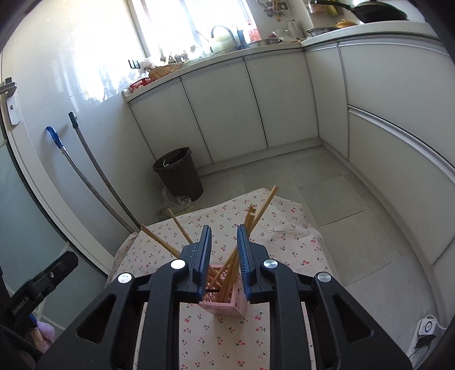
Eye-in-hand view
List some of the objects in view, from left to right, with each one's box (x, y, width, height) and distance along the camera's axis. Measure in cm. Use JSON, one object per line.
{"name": "red plastic basket", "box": [130, 78, 23, 12], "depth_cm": 97.9}
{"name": "clear plastic bag", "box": [139, 57, 18, 14], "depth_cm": 121.2}
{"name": "wooden chopstick", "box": [141, 225, 83, 61], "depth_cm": 28.5}
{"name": "wicker basket", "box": [149, 63, 34, 18], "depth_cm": 95.5}
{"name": "black trash can", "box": [153, 147, 50, 54], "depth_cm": 96.1}
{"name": "clear plastic bag", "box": [156, 187, 37, 35], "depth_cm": 101.2}
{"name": "pink plastic basket", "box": [199, 265, 48, 52], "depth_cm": 24.3}
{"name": "metal pot", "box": [247, 38, 34, 10], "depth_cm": 87.3}

